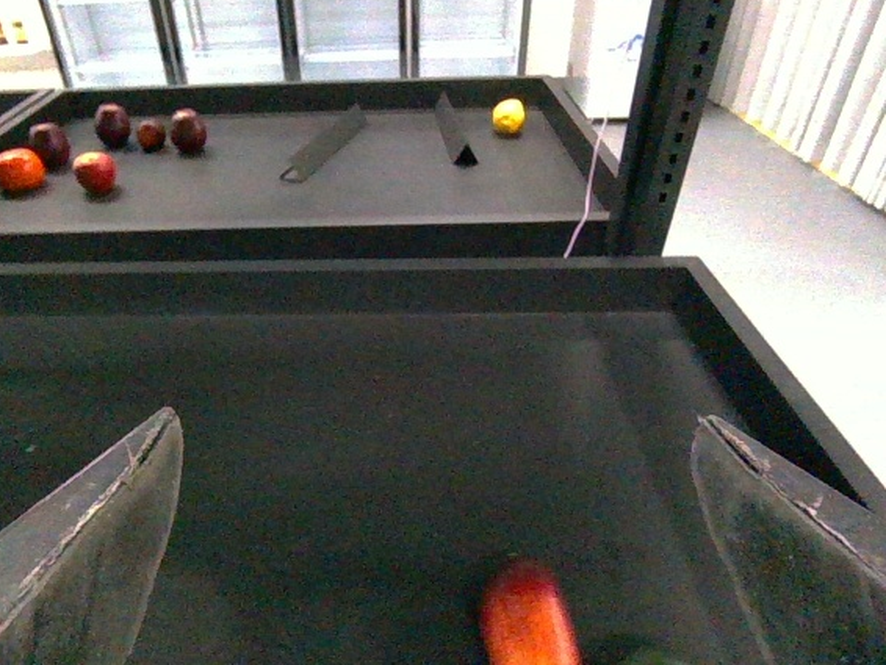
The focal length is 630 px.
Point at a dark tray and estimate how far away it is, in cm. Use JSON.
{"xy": [407, 423], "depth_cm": 64.2}
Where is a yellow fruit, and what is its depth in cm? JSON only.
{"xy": [507, 113], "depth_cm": 130.3}
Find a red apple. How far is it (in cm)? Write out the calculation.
Location: (94, 168)
Edge pixels: (94, 152), (94, 194)
Apparent size = 194 - 152 = 42 px
True size ≈ 7.4 cm
Depth = focal length × true size / apparent size = 630 × 7.4 / 42 = 111.0 cm
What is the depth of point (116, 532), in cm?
7.8
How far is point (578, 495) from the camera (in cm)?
55.6
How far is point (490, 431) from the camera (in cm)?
63.0
